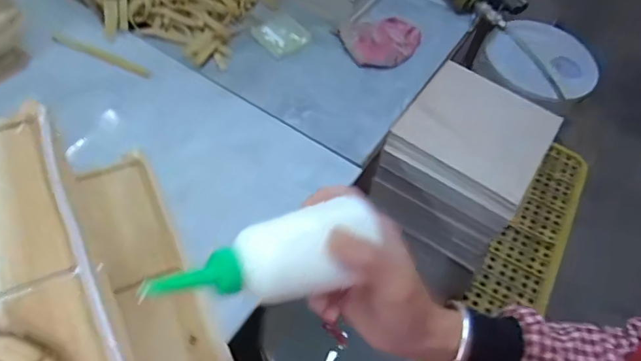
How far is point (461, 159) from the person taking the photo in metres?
0.626

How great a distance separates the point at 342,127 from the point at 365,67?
0.128 metres

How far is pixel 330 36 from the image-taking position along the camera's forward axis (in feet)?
2.425

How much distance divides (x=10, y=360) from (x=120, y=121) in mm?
355

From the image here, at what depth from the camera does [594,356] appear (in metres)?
0.375

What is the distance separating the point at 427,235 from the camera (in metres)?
0.742

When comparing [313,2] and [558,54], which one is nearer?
[313,2]

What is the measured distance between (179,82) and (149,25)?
0.440ft

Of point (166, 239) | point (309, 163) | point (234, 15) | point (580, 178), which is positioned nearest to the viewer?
point (166, 239)

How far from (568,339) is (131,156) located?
1.560 ft

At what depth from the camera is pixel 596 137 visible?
5.924ft

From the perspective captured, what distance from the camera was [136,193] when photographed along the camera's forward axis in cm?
52.3

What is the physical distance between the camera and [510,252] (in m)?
1.010

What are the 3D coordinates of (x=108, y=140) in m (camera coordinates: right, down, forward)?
(-0.270, -0.052, 0.591)

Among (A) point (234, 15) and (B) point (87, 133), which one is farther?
(A) point (234, 15)

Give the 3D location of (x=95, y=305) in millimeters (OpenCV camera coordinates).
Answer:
(-164, 90, 345)

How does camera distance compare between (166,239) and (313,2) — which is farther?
(313,2)

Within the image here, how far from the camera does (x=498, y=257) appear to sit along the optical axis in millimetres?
1002

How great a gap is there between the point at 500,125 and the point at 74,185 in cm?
55.4

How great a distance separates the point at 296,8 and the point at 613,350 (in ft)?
2.047

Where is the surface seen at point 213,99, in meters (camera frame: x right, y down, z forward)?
(-0.148, -0.114, 0.642)

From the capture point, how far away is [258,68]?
0.678 m

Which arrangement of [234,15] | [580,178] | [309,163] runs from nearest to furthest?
[309,163], [234,15], [580,178]
